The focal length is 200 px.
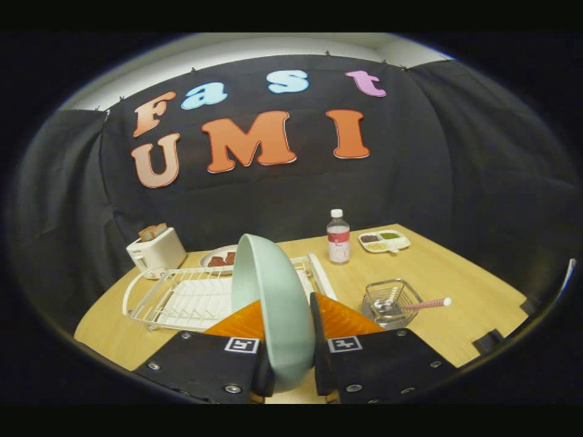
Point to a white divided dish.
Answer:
(384,241)

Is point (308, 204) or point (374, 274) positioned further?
point (308, 204)

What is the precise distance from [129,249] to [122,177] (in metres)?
0.55

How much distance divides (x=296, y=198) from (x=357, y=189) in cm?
25.9

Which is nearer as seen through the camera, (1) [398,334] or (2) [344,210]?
(1) [398,334]

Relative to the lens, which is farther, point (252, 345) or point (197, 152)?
point (197, 152)

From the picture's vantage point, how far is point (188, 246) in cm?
83.6

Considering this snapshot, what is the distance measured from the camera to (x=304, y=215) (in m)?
0.81

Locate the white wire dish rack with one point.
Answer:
[180,297]

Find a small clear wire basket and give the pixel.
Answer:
(390,302)

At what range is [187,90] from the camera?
0.63 m

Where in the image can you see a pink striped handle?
(428, 304)

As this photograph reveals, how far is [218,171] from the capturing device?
0.75 m

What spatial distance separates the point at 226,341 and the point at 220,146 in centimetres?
80.8

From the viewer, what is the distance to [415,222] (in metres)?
0.80

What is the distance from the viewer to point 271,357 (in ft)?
0.21

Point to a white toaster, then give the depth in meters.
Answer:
(155, 250), 0.513 meters

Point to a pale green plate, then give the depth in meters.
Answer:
(271, 303), 0.083 meters

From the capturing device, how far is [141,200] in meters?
0.77

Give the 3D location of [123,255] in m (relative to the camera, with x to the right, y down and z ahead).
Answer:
(-0.947, 0.225, 0.806)

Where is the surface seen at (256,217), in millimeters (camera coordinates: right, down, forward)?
(-143, -5, 807)

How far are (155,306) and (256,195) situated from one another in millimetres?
587

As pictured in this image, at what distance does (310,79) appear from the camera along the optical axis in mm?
646
